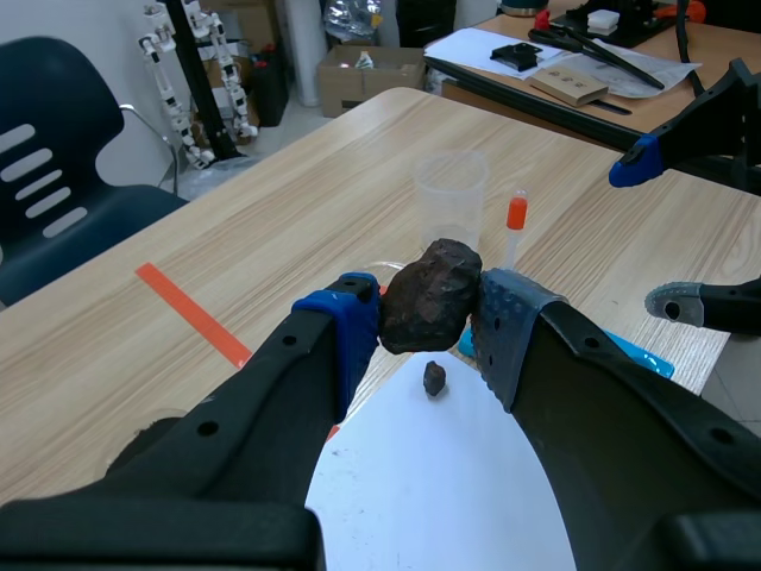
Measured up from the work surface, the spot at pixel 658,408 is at 0.276 meters.
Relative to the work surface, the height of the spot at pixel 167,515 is 0.295 meters.
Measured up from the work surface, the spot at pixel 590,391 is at 0.264 meters.
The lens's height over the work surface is 0.349 meters.
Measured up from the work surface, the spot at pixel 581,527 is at 0.241 meters.
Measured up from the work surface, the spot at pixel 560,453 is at 0.244 meters.
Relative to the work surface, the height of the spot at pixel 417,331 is 0.239 meters.
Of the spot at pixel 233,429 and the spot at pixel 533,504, the spot at pixel 533,504 is lower.
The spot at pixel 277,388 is 0.274 meters above the work surface.
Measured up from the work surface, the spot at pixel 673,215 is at 0.000 meters.
